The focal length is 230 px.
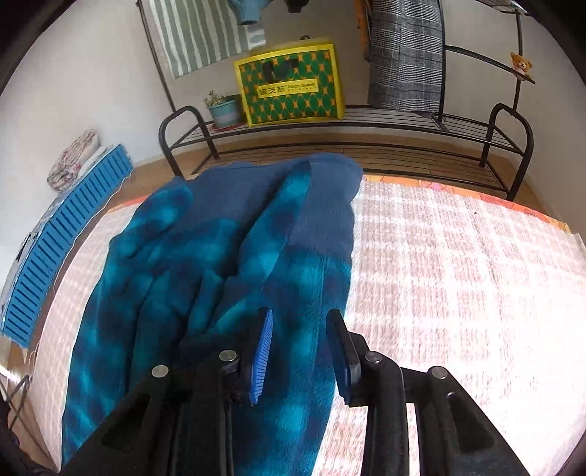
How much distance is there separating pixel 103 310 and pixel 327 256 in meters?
0.224

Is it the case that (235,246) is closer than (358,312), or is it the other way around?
(358,312)

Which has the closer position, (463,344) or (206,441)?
(206,441)

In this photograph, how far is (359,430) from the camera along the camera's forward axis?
0.121m

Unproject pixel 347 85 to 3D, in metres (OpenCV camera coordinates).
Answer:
(0.229, -0.740, 0.760)

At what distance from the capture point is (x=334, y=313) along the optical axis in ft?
0.351

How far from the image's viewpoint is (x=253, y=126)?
72.5 cm

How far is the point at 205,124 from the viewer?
3.117 ft

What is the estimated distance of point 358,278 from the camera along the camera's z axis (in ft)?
0.670

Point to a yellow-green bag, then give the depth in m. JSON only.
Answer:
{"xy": [289, 84], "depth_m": 0.571}

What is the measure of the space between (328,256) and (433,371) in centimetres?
12.5

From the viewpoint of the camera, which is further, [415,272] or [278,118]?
[278,118]

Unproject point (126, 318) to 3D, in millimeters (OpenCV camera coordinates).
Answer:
(-156, 59, 162)

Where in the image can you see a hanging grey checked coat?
(403, 55)

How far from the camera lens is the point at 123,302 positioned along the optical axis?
16.9cm

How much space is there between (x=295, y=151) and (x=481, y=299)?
969 millimetres

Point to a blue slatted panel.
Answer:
(62, 241)

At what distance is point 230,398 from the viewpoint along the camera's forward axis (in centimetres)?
6.3

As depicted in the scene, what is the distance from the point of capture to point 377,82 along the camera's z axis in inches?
17.14

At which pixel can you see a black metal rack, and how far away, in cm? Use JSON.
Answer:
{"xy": [366, 124], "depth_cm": 62.3}

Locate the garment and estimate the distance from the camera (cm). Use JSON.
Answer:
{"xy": [219, 264], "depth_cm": 22.3}

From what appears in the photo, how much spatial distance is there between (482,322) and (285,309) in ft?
0.610

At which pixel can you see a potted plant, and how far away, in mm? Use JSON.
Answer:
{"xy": [223, 109], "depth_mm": 721}
